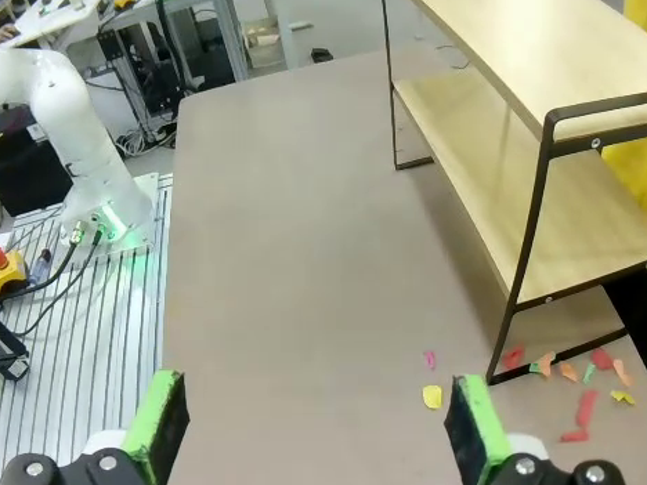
Does the gap between the lens and the point at (469, 26) exceed 300mm?
Yes.
How far do you reckon the shelf seen at (527, 26) is from the point at (79, 350)?
836mm.
hey which is further back, the shelf seen at (527, 26) or the point at (62, 339)
The point at (62, 339).
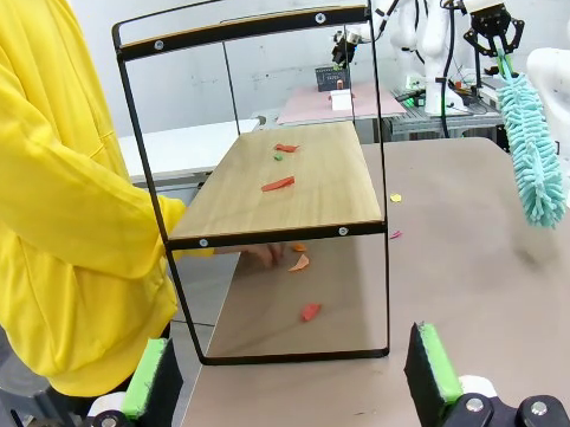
Does the gap between the lens and the point at (306, 195) exceed 300mm?
Yes.
How far do you reckon the shelf seen at (282, 176) is from the point at (539, 13)?
3760mm.
hey which is further back, the point at (240, 65) or the shelf seen at (282, 176)
The point at (240, 65).
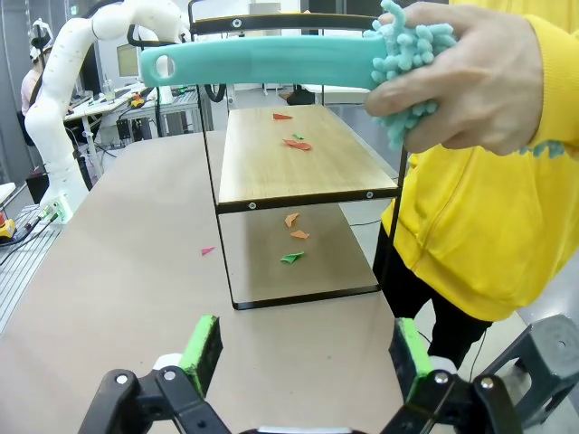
Does the gap between the lens and the shelf seen at (298, 163) exceed 220mm?
Yes.
How far do you reckon the point at (143, 363) is from the point at (254, 231)?
292mm.
hey which is further back, the point at (308, 149) or the point at (495, 58)
The point at (308, 149).
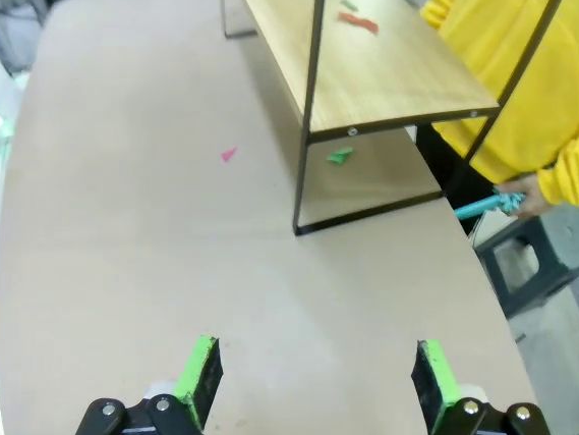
Does the gap between the lens and the black stool seen at (522, 261) exceed 2000mm?
No.
How far do you reckon the black stool seen at (522, 261) is from the point at (205, 13)?
1219mm.
hey which is further back, the shelf seen at (400, 66) or the point at (568, 59)
The point at (568, 59).
